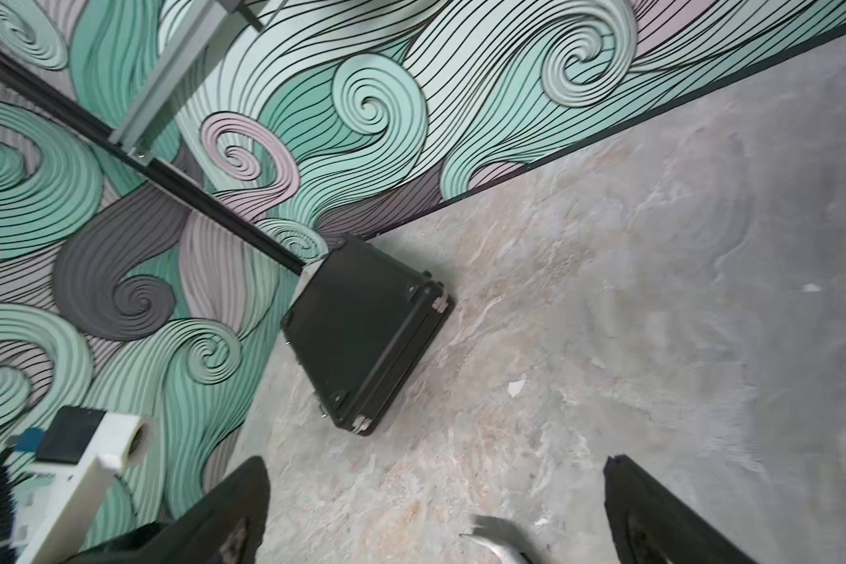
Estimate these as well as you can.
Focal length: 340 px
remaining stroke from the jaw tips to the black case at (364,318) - 35 cm
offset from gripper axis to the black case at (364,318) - 10 cm left, 17 cm down
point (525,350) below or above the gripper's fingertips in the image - above
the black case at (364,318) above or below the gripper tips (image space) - above
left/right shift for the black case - 10 cm left
